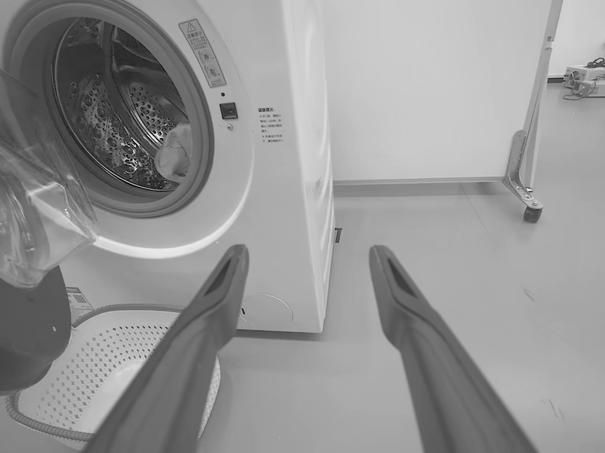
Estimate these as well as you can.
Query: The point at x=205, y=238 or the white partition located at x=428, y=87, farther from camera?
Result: white partition located at x=428, y=87
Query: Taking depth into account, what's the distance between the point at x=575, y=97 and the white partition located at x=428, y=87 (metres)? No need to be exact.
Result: 1.95
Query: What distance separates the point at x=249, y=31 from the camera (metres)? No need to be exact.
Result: 0.36
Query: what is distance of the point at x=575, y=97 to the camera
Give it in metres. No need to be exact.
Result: 2.11
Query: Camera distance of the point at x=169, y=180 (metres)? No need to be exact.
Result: 0.64
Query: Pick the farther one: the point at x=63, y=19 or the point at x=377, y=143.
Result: point at x=377, y=143
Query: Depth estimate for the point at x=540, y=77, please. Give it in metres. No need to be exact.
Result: 0.91
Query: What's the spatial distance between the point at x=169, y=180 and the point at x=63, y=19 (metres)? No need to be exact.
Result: 0.30
